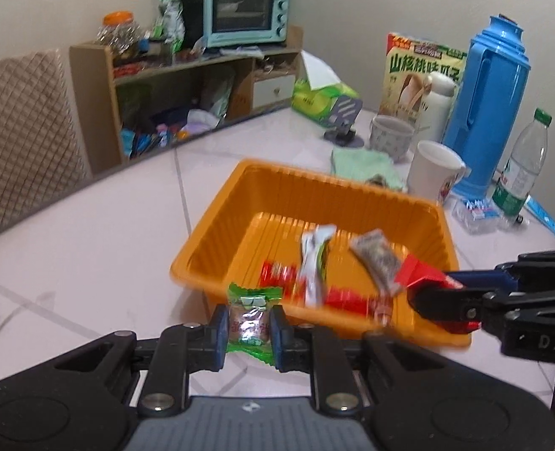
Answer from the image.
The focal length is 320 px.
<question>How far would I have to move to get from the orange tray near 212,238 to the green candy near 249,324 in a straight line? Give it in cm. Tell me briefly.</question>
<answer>Roughly 18.0 centimeters.</answer>
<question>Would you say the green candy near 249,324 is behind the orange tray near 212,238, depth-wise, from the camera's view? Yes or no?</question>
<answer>No.</answer>
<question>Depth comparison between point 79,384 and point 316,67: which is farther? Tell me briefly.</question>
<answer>That would be point 316,67.</answer>
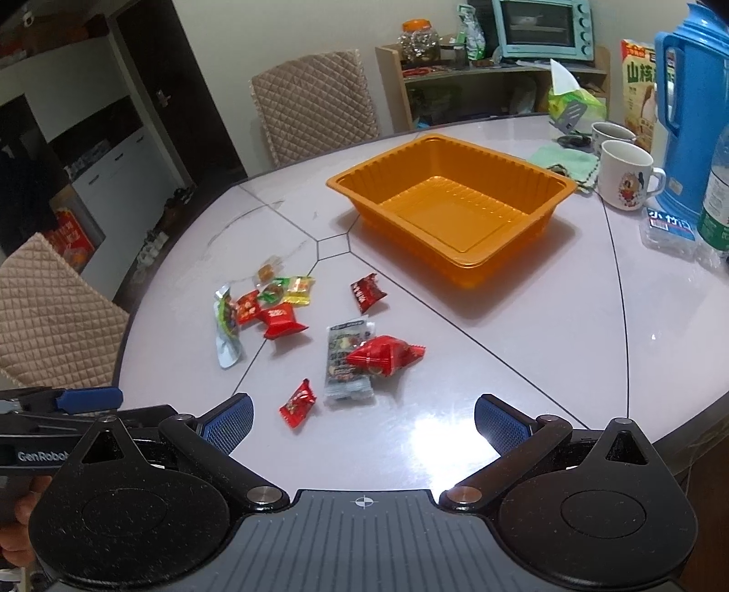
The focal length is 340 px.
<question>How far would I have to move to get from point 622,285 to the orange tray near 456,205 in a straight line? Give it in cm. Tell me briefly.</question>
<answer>Roughly 25.5 centimeters.</answer>
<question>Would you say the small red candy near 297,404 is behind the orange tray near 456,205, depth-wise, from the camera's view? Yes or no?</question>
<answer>No.</answer>
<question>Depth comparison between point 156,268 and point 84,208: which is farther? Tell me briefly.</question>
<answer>That would be point 84,208.</answer>
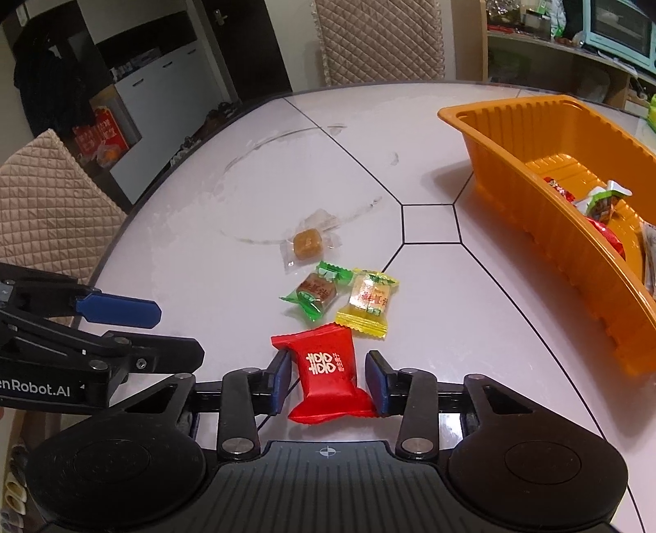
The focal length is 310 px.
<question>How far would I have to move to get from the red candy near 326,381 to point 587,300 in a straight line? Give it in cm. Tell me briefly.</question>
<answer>Roughly 18.4 centimeters.</answer>
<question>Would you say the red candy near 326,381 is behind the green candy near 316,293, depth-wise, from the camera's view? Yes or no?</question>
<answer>No.</answer>
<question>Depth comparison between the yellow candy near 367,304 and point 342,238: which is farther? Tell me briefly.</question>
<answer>That would be point 342,238.</answer>
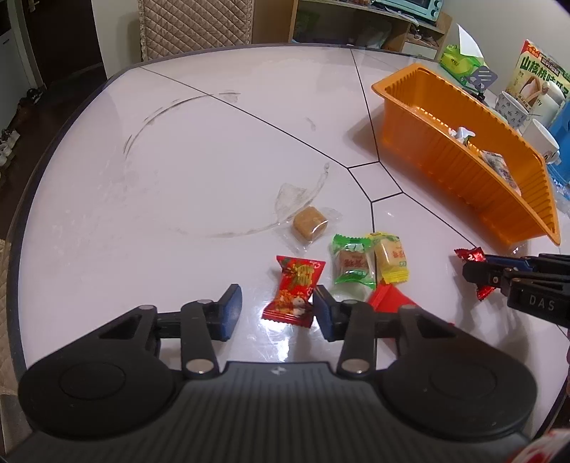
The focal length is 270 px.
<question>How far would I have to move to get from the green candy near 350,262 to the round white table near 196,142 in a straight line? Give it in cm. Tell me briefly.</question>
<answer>Roughly 19.0 centimeters.</answer>
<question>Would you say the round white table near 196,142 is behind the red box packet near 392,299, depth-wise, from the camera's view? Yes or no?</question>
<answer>Yes.</answer>
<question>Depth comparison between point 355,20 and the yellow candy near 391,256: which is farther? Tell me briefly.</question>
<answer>That would be point 355,20.</answer>
